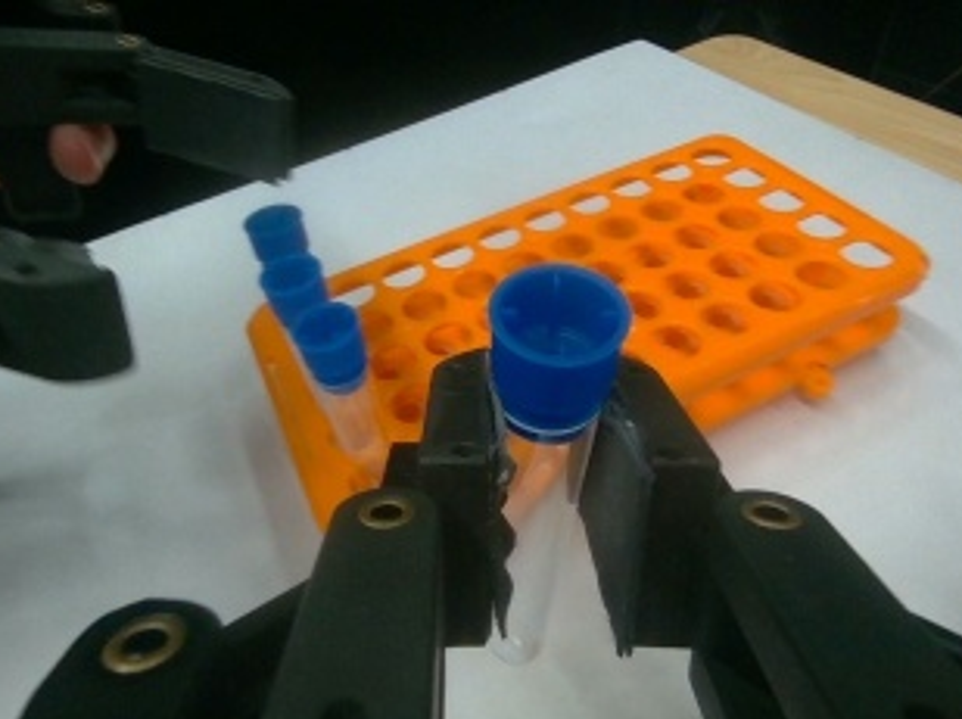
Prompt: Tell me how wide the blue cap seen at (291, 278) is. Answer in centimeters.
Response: approximately 1.5cm

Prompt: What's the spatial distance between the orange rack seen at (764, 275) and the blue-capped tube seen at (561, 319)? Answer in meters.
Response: approximately 0.211m

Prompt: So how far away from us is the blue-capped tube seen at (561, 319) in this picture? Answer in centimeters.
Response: approximately 7.1cm

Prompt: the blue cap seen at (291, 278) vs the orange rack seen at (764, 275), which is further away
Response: the orange rack

